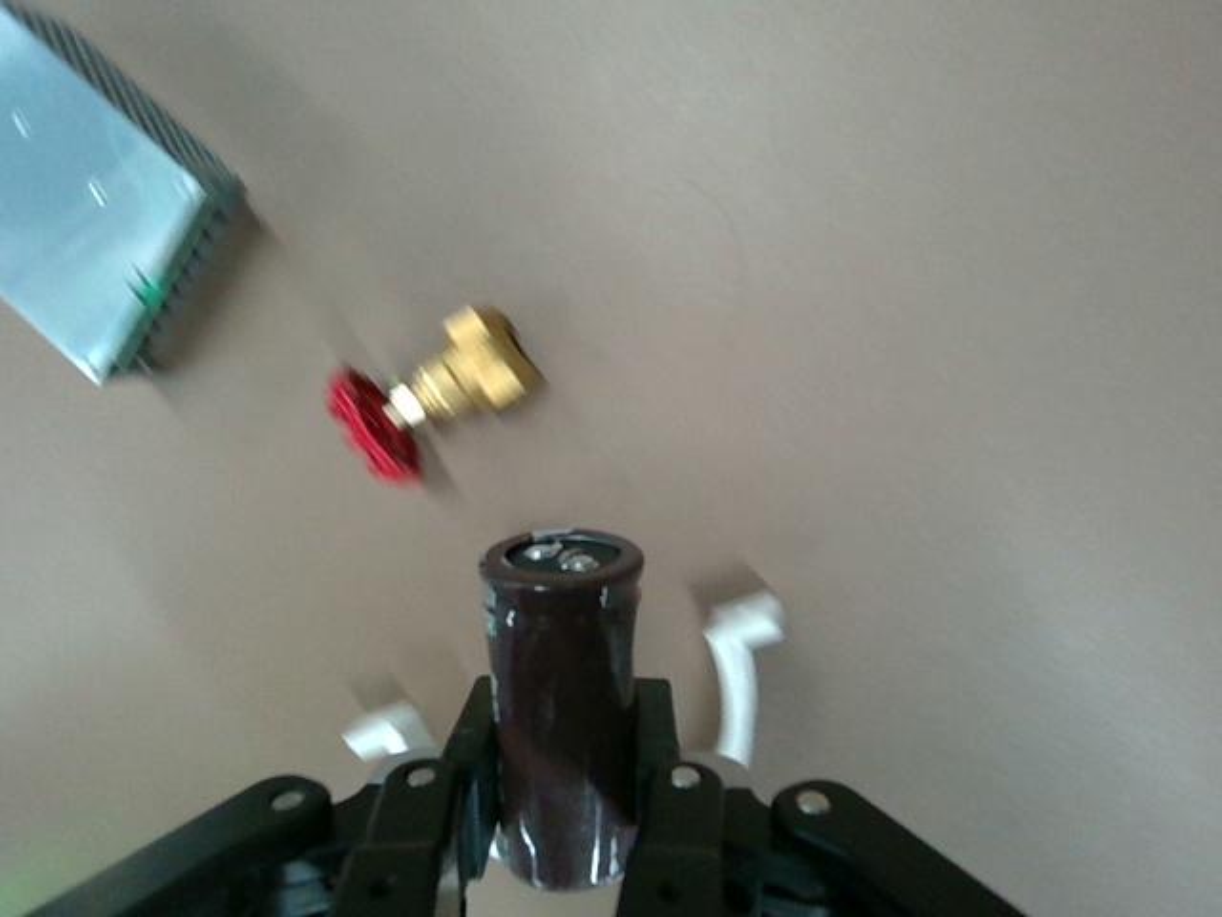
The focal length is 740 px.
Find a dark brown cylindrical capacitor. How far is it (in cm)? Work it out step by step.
Position in the image: (560, 686)
Opposite edges: (493, 709), (634, 709)
Span in the image = 634 - 493 = 141 px
Actual span ≈ 2.6 cm
Distance = focal length · actual span / span in the image = 740 · 2.6 / 141 = 13.6 cm
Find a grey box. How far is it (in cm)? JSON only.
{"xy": [96, 249], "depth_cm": 29.3}
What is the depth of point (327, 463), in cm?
33.3
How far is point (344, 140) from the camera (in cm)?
30.2
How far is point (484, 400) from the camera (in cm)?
29.2
